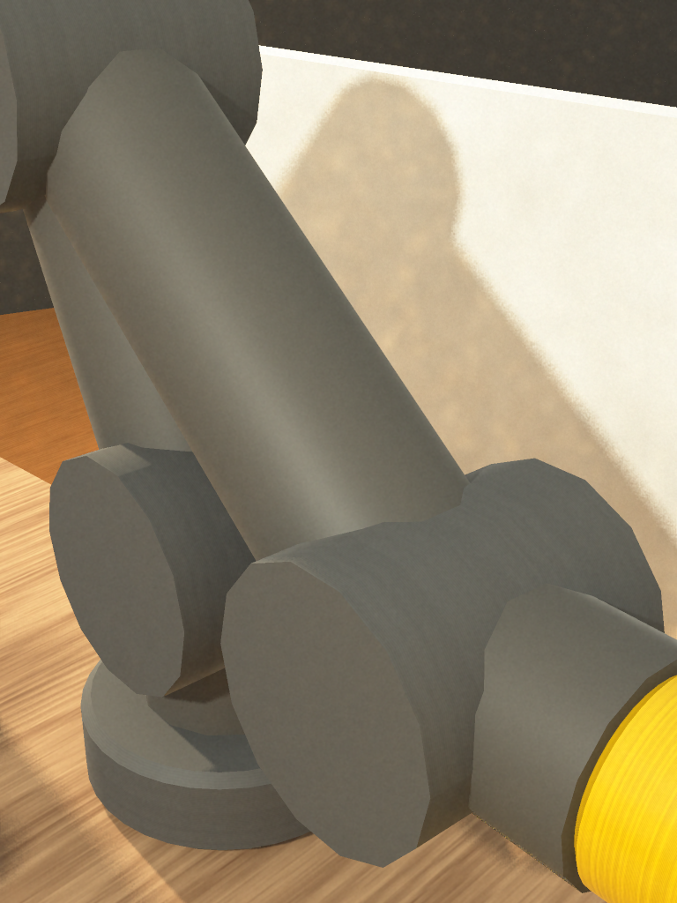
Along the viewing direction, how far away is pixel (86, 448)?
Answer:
278.8cm.
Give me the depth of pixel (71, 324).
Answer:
41.9cm.
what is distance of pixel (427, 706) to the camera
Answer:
29.7cm.
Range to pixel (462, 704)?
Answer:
30.3cm.
